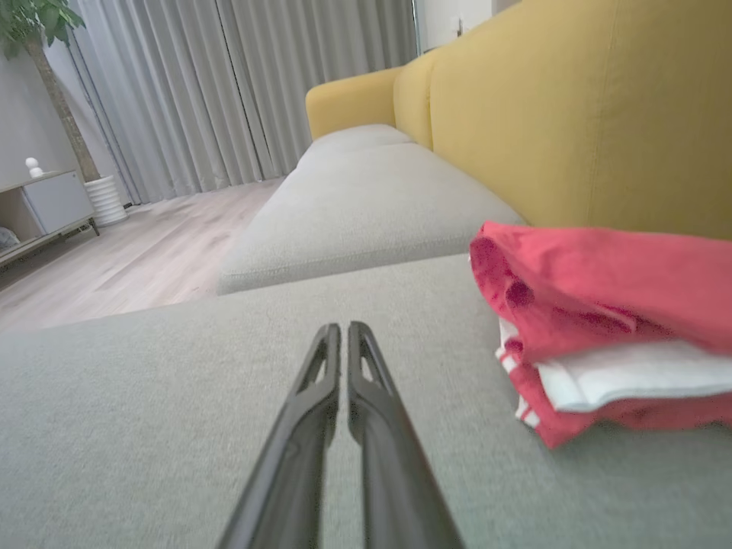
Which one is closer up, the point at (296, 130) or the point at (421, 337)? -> the point at (421, 337)
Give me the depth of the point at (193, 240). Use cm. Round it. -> 211 cm
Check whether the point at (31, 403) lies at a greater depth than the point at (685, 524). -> yes
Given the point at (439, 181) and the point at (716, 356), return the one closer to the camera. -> the point at (716, 356)
